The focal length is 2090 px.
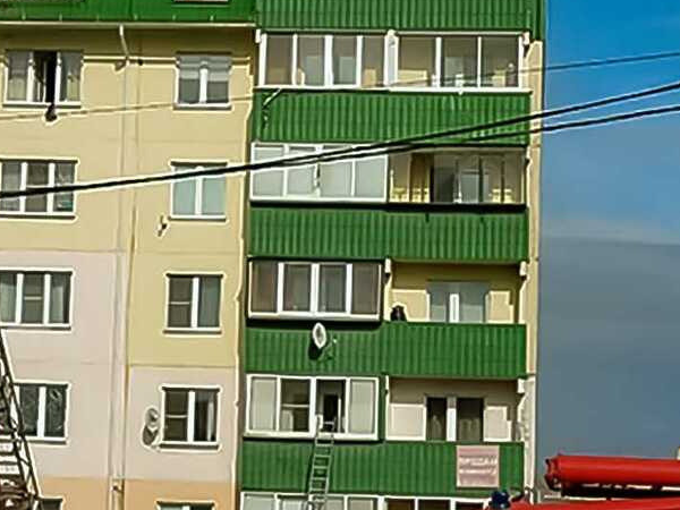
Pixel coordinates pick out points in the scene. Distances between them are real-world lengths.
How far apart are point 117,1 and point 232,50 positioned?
9.57 feet

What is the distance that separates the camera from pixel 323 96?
4659 centimetres

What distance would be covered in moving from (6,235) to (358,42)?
30.5 feet

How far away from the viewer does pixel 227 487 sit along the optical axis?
4679 cm

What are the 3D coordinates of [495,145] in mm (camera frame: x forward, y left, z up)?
(46487, -3460, 2430)

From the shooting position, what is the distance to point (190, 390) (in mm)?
47382

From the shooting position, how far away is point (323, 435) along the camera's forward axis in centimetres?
4604

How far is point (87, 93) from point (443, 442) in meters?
11.7

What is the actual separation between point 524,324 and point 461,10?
716cm

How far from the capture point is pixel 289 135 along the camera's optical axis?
46.7 m

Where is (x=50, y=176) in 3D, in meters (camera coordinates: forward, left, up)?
(48.62, 6.77, 1.84)

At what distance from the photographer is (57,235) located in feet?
158

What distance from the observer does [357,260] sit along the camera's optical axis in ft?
152

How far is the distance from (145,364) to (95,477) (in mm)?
2810

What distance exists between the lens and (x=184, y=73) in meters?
48.8

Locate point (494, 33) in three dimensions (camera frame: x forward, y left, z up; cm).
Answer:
(4672, -345, 495)

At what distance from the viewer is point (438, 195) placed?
4682cm

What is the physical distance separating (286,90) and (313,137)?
4.22 ft
